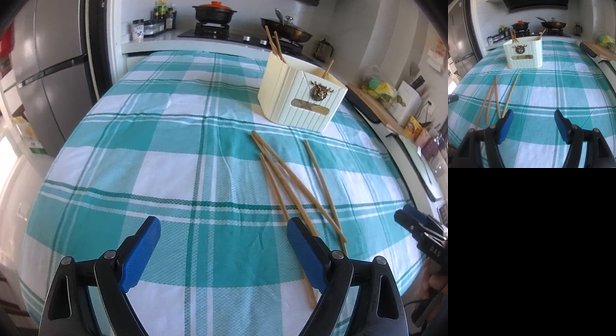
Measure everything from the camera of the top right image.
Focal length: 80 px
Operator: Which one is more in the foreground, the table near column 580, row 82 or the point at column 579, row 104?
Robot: point at column 579, row 104
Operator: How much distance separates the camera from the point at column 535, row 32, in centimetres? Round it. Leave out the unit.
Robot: 105
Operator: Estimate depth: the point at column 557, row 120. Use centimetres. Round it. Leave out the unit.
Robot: 10
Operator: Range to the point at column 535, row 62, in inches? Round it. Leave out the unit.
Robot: 13
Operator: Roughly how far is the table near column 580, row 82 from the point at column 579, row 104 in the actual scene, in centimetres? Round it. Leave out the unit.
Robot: 10
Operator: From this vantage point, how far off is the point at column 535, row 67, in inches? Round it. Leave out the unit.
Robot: 13
